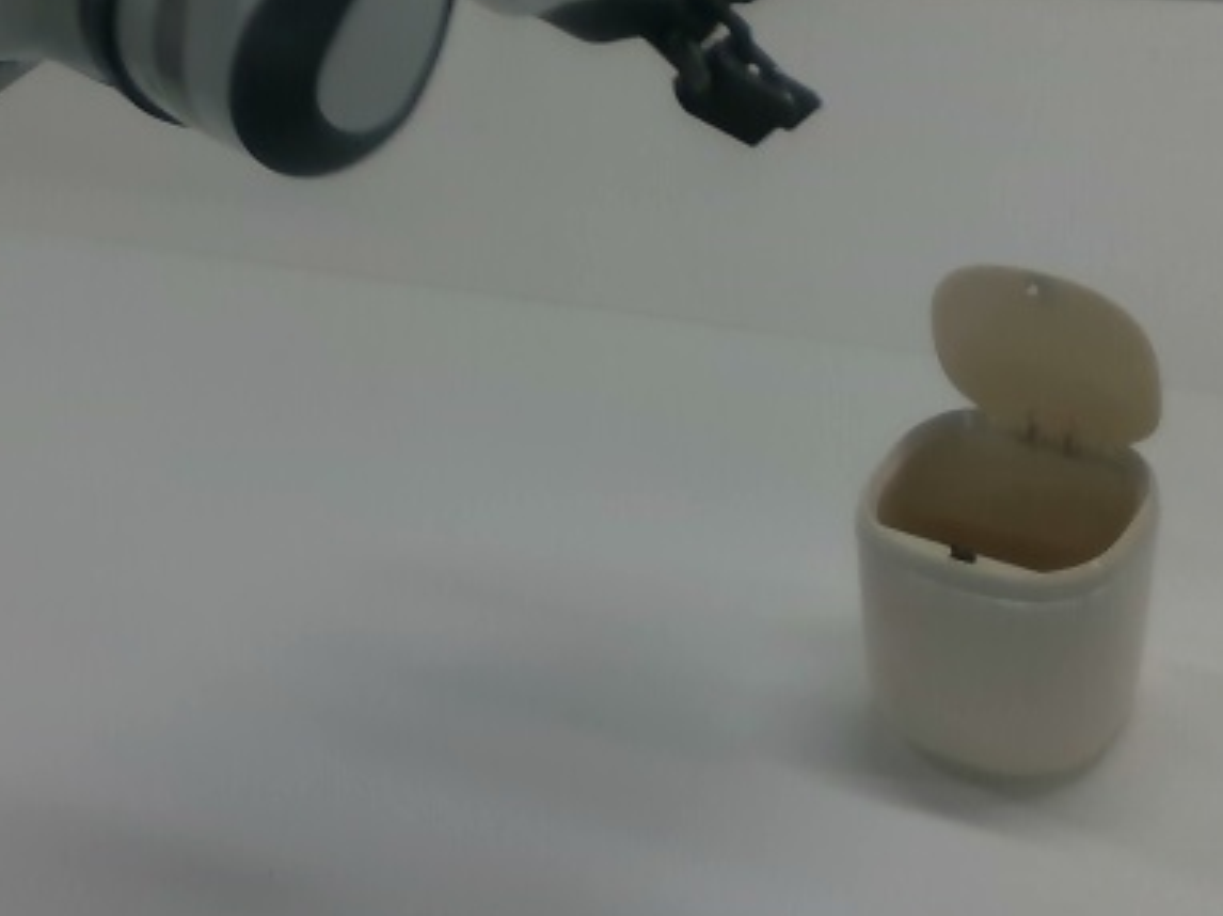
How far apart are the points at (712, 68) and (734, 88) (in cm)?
1.5
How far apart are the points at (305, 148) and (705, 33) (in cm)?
21.2
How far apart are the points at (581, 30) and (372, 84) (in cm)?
14.9
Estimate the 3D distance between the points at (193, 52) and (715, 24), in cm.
26.0
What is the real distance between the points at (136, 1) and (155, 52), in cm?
2.1
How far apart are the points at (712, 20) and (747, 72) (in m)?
0.03
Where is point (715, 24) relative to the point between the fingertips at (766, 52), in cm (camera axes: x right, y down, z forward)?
-3.5, 0.1, -7.7
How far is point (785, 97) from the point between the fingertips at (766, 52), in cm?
8.5
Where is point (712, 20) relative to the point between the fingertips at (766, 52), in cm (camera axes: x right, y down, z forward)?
-3.7, 0.0, -8.2
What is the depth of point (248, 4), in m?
0.68
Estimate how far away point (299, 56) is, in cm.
67.7
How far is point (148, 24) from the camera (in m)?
0.71
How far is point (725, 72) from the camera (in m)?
0.81
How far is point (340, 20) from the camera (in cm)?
67.5
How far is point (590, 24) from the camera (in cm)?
80.7
